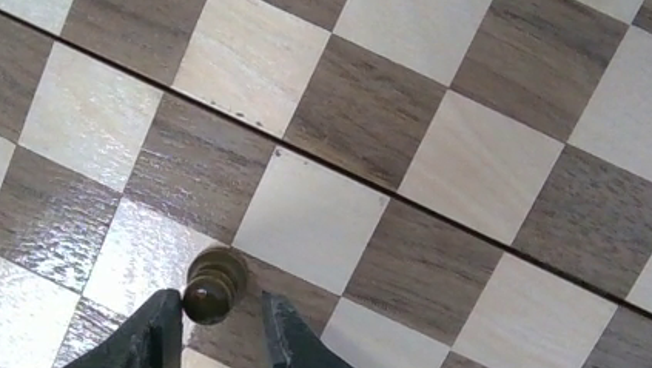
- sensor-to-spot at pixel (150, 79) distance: 16.4 centimetres
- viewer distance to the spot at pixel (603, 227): 16.8 centimetres
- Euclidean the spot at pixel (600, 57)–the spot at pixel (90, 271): 13.5 centimetres
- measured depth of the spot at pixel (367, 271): 16.9 centimetres
